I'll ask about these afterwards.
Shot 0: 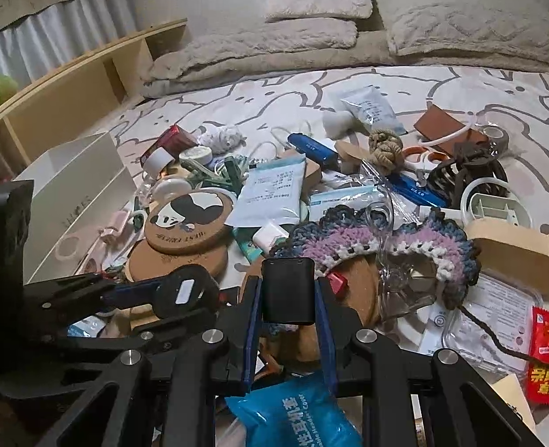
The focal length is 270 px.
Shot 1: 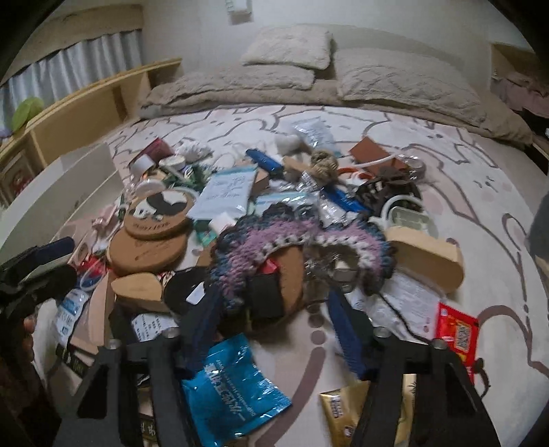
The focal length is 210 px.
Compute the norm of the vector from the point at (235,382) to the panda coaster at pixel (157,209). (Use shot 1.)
8.4 inches
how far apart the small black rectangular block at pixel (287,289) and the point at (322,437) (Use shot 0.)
3.5 inches
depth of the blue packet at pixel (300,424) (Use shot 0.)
4.6 inches
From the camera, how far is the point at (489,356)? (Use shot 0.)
4.3 inches
